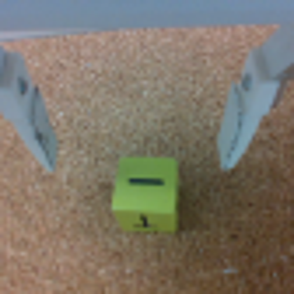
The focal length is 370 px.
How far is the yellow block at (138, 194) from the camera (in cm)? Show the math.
Physical size ≈ 3.5 cm
Endpoints: (113, 194), (176, 194)
Apparent size = 176 − 113 = 63 px
Distance = focal length × physical size / apparent size = 370 × 3.5 / 63 = 20.6 cm
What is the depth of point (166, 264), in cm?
21.4
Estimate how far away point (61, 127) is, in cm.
27.2
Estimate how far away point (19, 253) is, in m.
0.226
